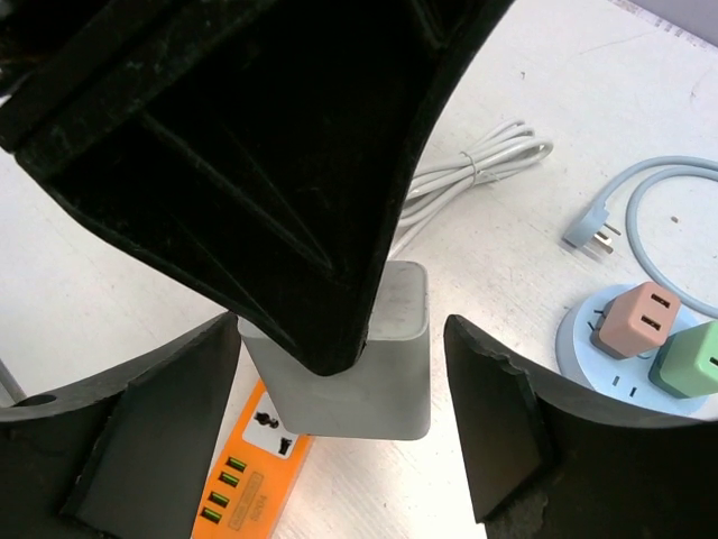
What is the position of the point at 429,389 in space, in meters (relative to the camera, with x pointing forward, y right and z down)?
(0.136, 0.022, 0.035)

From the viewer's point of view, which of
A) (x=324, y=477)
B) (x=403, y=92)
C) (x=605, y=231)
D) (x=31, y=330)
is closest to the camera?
(x=403, y=92)

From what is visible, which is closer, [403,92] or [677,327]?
[403,92]

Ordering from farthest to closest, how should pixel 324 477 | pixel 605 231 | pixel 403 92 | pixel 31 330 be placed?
pixel 605 231, pixel 31 330, pixel 324 477, pixel 403 92

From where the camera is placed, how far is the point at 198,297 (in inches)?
14.05

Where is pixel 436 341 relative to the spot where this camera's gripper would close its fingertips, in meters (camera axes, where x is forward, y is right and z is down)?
(0.194, 0.067, 0.035)

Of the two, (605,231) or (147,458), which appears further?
(605,231)

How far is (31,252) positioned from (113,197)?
0.381m

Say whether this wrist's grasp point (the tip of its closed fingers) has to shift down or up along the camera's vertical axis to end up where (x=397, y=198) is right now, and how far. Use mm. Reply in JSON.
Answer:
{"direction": "up", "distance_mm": 30}

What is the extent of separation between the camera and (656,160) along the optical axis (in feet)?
1.353

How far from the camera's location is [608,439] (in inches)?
2.07

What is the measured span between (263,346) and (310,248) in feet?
0.150

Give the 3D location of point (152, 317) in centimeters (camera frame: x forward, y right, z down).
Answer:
(34.9, -16.6, 3.3)

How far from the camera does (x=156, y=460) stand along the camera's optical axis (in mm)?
90

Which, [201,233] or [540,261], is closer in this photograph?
[201,233]

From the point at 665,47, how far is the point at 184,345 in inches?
23.49

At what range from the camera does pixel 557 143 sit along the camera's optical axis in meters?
0.424

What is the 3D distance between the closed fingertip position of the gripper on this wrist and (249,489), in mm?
180

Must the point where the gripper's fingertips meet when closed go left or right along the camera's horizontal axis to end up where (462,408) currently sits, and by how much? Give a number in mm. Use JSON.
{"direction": "right", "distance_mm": 36}

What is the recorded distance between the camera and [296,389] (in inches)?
5.42

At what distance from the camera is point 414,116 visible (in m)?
0.069

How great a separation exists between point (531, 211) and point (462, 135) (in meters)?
0.102

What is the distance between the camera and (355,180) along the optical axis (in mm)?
81

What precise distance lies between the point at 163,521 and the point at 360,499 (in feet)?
0.759

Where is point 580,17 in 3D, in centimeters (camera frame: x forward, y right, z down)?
(49.9, 25.4, -29.7)

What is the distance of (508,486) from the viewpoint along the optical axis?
86mm

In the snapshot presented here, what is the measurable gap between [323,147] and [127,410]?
0.058m
